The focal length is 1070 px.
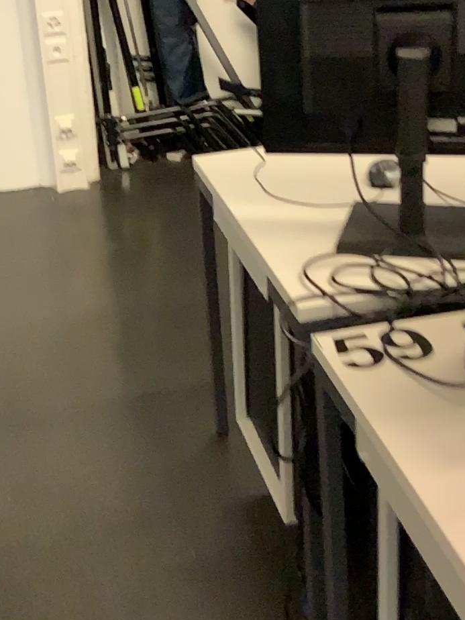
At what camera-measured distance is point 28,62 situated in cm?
417

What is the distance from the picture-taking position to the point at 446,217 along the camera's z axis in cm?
211

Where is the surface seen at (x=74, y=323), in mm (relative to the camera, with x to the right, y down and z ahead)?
(-488, 44, 3298)

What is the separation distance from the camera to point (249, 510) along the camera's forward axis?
246cm

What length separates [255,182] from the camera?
7.36ft

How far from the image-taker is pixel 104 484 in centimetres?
256

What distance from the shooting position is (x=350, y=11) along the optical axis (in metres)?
1.82

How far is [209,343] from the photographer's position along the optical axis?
268cm

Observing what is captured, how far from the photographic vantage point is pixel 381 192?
6.92 feet

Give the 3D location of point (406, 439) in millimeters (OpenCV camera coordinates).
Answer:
(216, 159, 1399)

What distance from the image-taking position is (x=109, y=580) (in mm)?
2279

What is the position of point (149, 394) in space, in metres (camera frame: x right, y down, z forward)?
(-0.22, 0.23, 2.92)

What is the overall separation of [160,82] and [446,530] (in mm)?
3619

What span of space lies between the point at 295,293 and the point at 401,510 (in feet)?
1.68
